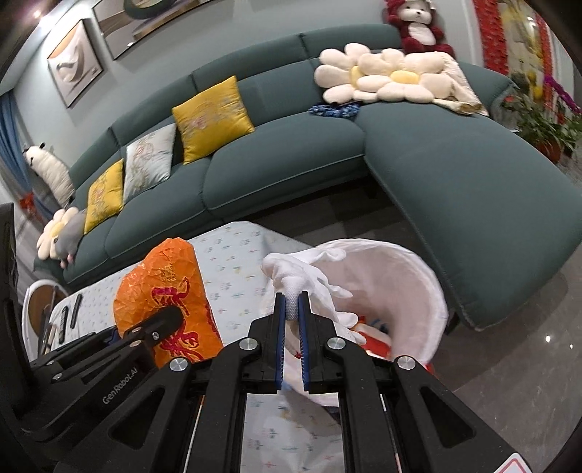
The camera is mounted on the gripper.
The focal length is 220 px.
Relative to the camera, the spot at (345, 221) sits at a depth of 103 cm.
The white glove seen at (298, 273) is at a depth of 13 cm.
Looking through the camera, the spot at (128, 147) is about 109 cm away.
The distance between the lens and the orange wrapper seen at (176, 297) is 15 cm.
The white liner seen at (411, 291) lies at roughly 32 cm from the camera.
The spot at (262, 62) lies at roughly 102 cm from the camera.
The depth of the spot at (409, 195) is 54 cm.
